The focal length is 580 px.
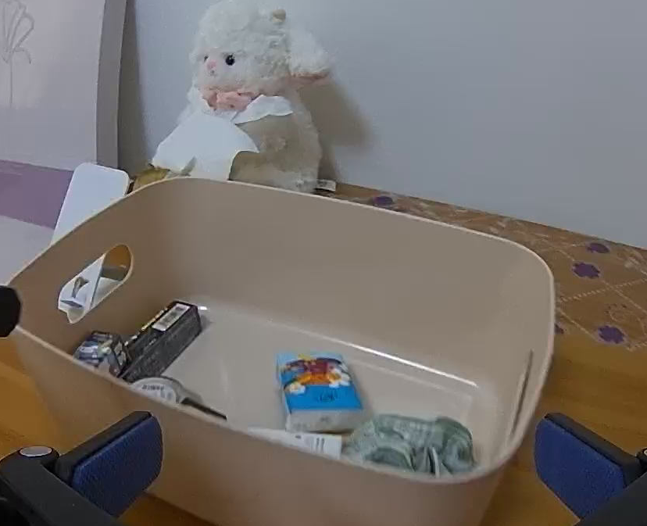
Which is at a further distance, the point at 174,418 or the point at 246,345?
the point at 246,345

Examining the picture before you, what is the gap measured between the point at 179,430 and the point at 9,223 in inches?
29.45

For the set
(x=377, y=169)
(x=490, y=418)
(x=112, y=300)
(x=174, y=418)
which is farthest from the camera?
(x=377, y=169)

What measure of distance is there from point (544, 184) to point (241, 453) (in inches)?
19.84

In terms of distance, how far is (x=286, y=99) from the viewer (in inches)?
23.37

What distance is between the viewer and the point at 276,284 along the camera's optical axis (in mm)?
452

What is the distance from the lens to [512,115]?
596 mm

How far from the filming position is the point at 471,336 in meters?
0.402

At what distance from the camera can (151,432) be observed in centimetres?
12.4

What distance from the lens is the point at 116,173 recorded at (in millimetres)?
441

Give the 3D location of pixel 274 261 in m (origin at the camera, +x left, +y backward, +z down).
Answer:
(0.037, -0.443, -0.001)

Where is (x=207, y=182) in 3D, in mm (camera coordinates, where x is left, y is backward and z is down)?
(88, -435, -61)

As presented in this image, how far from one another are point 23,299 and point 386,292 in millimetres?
247

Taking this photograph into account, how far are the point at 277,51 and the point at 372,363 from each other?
0.331m

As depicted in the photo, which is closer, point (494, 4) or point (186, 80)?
point (494, 4)

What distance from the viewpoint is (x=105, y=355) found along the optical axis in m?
0.372

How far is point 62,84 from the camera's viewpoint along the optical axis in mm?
709

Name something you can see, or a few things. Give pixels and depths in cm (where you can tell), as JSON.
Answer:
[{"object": "round tin", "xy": [162, 388]}, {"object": "dark long box", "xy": [166, 338], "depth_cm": 42.9}, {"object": "blue tissue pack", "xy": [318, 389], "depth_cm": 36.9}, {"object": "green checked cloth", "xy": [414, 442], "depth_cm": 30.5}, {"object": "white plush lamb", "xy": [255, 98], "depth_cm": 58.3}, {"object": "white packet", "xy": [310, 440]}]
